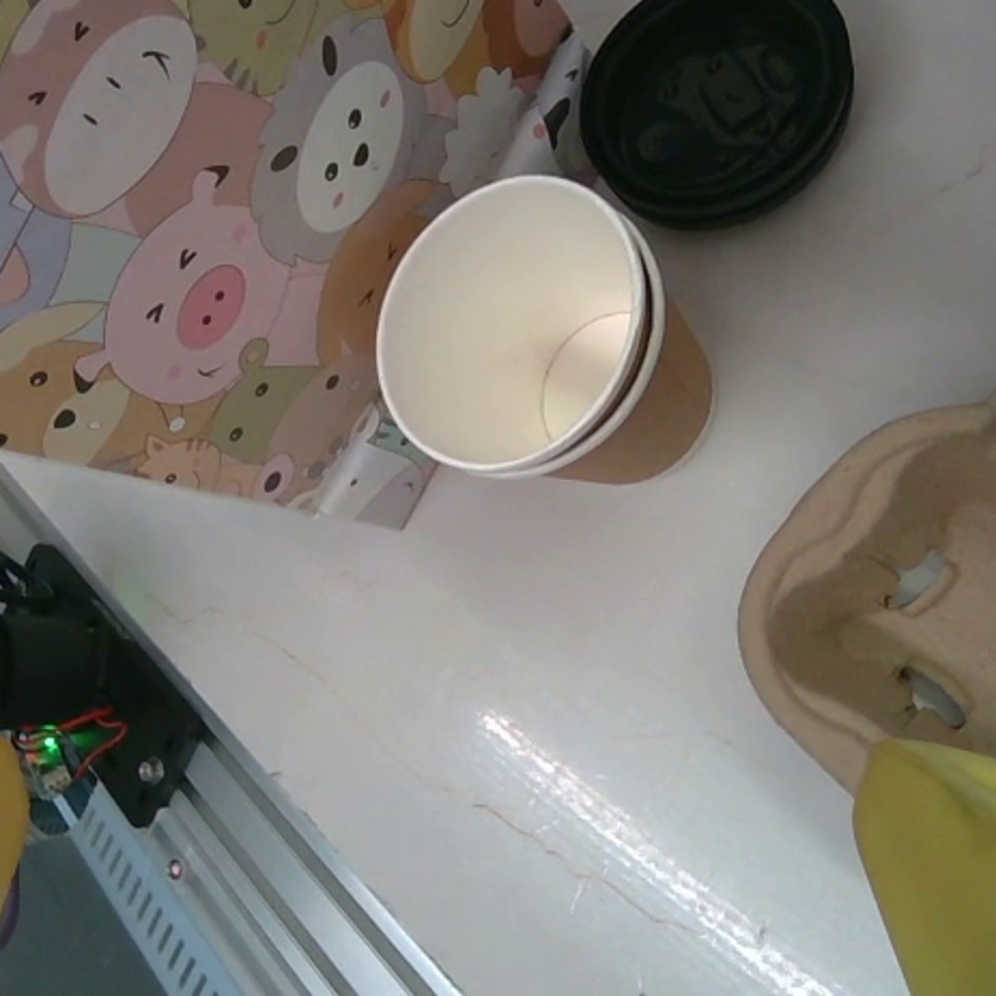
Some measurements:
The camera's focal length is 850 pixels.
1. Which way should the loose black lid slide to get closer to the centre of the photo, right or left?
left
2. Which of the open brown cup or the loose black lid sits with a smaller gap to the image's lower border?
the open brown cup
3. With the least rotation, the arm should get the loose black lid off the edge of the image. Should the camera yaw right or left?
left
